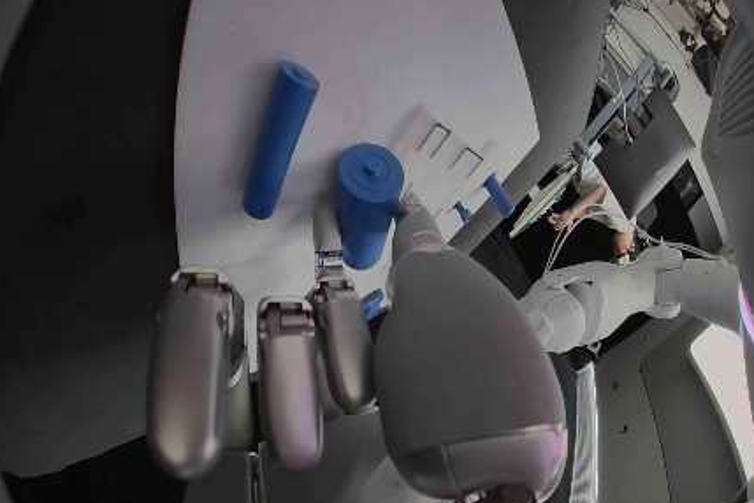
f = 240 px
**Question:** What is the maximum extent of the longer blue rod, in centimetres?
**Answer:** Roughly 4.9 cm.

